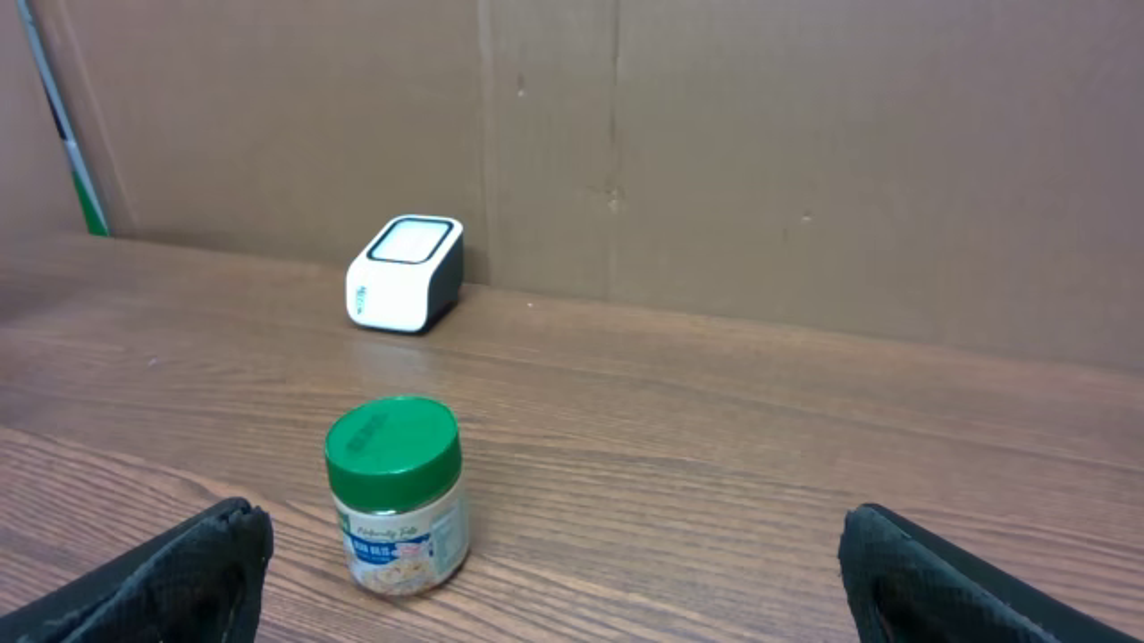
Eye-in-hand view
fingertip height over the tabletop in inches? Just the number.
7.4
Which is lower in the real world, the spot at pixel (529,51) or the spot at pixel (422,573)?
spot at pixel (422,573)
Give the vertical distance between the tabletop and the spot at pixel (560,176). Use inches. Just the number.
5.3
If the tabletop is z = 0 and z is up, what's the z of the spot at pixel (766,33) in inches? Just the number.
10.8
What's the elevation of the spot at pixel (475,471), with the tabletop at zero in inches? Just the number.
0.0
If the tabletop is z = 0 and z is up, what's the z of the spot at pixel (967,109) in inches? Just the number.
8.6
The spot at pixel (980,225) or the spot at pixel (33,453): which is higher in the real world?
spot at pixel (980,225)
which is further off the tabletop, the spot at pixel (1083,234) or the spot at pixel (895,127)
spot at pixel (895,127)
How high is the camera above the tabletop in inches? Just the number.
10.3
